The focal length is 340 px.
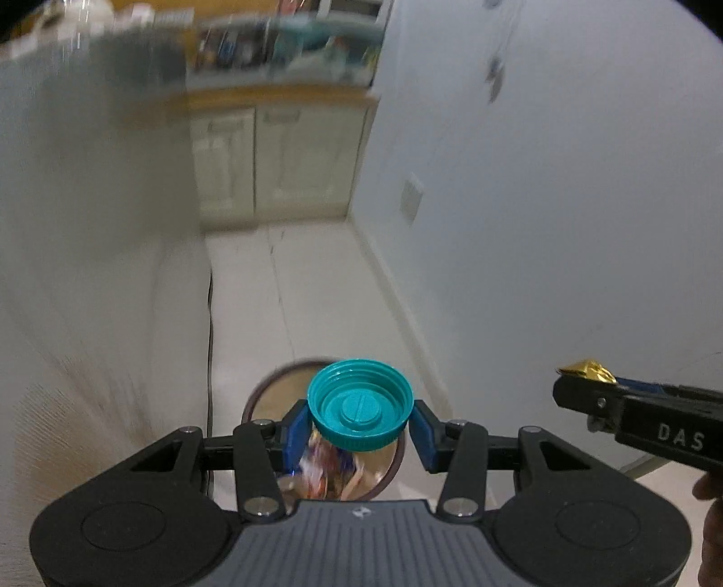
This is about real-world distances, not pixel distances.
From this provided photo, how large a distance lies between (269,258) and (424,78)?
71.0 cm

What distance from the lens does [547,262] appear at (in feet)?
1.46

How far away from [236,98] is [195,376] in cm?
73.7

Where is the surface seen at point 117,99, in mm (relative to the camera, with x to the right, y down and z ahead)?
(-272, -257, 234)

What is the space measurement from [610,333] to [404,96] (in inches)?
29.23

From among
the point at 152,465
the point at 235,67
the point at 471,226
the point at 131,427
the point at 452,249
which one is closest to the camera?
the point at 152,465

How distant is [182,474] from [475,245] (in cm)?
62.5

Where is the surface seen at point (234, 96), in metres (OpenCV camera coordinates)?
(-0.346, -0.636, 0.712)

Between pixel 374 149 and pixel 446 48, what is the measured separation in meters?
0.44

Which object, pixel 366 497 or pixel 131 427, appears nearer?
pixel 131 427

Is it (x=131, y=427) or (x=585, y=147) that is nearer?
(x=131, y=427)

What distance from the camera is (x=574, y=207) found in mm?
375

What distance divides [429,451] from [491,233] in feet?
1.77

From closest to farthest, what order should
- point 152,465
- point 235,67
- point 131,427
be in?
point 152,465 → point 131,427 → point 235,67

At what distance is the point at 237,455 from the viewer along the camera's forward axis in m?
0.08

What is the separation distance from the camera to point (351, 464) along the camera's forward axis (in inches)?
25.50

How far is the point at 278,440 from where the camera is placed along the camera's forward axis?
0.340 feet

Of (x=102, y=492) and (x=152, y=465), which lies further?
(x=152, y=465)

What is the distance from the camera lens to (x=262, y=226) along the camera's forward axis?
1.14 m

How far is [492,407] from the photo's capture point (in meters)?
0.62

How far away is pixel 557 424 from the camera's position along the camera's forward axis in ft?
1.50

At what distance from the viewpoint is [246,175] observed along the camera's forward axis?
941mm

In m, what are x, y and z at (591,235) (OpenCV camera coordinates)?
(0.307, -0.124, 0.359)
